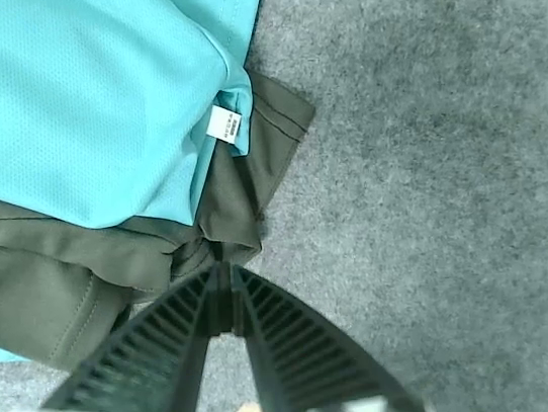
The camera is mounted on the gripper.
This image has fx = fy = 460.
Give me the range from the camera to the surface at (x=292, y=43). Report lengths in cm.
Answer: 21.0
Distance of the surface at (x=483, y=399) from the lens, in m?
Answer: 0.235
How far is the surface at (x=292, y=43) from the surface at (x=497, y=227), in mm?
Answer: 131
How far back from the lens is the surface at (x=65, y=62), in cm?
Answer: 16.8
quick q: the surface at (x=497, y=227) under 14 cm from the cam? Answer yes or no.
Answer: No.
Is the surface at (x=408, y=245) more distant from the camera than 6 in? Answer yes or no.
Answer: Yes.
